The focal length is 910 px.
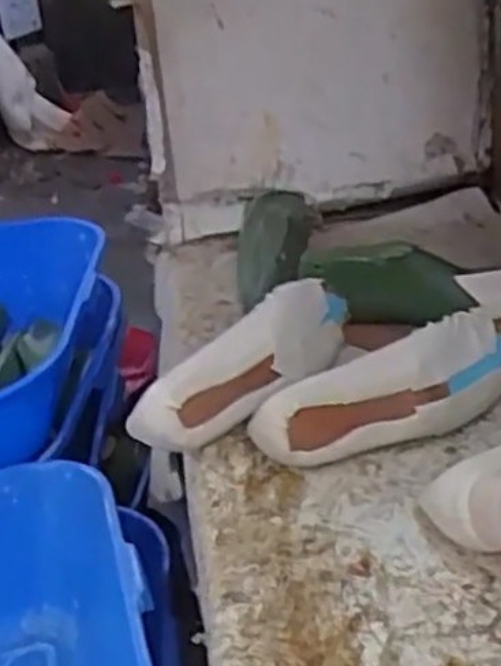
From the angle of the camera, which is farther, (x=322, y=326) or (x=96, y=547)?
(x=96, y=547)

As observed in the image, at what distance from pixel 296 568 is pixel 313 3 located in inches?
24.18

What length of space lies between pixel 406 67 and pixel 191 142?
0.244m

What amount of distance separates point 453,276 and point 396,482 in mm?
227

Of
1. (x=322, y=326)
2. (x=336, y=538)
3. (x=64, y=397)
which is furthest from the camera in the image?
(x=64, y=397)

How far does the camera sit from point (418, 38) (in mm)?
979

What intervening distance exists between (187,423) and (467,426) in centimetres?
21.4

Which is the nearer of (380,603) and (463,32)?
(380,603)

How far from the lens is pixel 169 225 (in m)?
1.002

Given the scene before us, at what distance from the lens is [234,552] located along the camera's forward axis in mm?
601

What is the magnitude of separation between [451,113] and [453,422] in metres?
0.448

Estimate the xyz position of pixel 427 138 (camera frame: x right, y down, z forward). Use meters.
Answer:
(0.191, -0.209, 0.991)

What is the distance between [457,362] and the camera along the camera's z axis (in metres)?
0.676

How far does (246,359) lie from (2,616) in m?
0.498

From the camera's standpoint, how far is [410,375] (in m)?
0.660

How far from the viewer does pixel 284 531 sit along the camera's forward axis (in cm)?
61.4

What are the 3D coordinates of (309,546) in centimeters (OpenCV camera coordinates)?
(3.9, 14.2, 60.0)

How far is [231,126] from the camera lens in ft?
3.179

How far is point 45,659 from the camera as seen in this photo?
0.962 meters

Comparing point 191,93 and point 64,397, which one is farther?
point 64,397

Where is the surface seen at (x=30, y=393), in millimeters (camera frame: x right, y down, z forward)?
(-283, 79, 1163)

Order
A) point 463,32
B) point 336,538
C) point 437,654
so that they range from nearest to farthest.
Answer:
point 437,654, point 336,538, point 463,32

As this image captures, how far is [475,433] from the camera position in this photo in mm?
692
